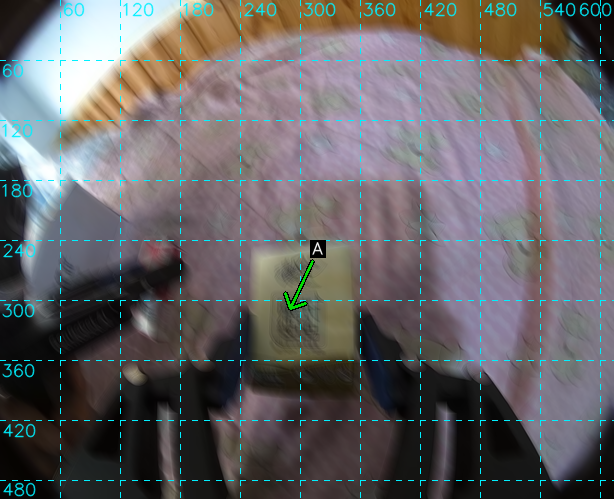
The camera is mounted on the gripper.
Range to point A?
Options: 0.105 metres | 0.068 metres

0.105 metres

